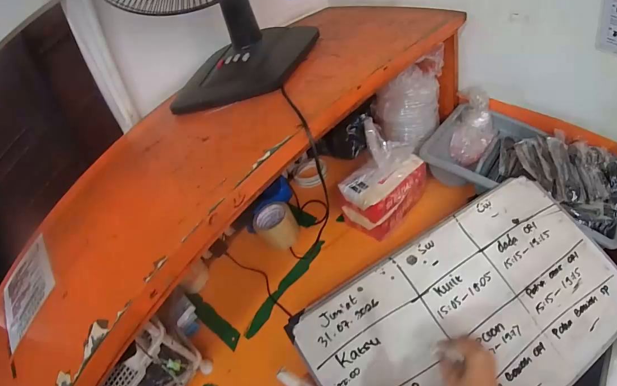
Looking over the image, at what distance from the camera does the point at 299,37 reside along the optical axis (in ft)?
2.251

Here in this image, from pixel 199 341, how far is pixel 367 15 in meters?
0.897

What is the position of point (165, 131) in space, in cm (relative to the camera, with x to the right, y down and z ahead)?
(-27.1, -12.3, 60.7)

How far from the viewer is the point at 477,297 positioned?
1.730ft

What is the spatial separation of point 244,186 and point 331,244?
42.0 cm

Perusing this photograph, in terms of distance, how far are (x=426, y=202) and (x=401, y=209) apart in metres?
0.077

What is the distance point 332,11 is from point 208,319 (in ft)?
2.927

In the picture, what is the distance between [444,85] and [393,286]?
0.555 m

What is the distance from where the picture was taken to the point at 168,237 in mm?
389

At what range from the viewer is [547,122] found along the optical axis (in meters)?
0.728

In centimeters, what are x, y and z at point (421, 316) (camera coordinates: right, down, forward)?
(19.0, 20.9, 54.1)

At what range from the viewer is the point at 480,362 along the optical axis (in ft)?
1.183

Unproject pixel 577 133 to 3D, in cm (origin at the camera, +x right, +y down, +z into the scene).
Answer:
(66.8, -19.2, 69.0)

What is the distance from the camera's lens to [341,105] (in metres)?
0.518

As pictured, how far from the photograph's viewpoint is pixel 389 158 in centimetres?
73.7

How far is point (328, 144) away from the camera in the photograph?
3.429 ft

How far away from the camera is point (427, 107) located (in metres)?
0.805
